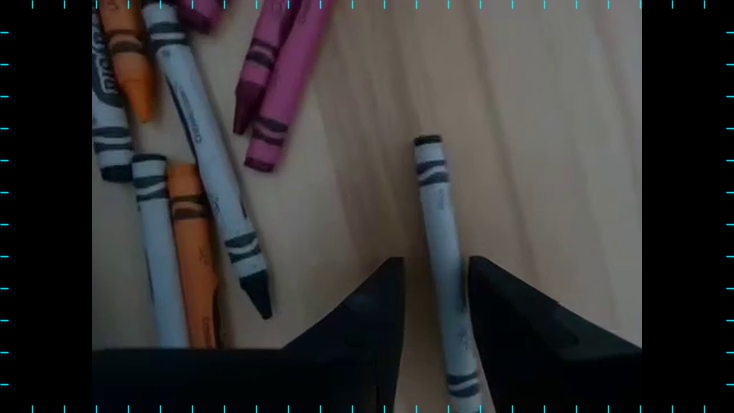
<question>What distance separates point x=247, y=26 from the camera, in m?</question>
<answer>about 0.110 m</answer>
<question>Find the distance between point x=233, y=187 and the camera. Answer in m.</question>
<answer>about 0.105 m</answer>
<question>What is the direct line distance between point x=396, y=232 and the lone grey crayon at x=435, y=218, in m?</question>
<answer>about 0.013 m</answer>
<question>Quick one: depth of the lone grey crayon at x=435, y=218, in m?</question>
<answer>about 0.104 m</answer>
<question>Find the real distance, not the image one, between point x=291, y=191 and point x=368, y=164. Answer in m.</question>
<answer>about 0.023 m</answer>
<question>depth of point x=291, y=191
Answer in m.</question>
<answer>about 0.110 m</answer>
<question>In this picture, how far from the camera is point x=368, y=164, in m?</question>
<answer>about 0.109 m</answer>
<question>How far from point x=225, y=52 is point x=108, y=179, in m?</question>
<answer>about 0.047 m</answer>
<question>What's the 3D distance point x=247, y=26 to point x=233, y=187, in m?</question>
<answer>about 0.047 m</answer>
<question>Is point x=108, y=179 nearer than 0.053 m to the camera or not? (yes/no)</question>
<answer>no</answer>
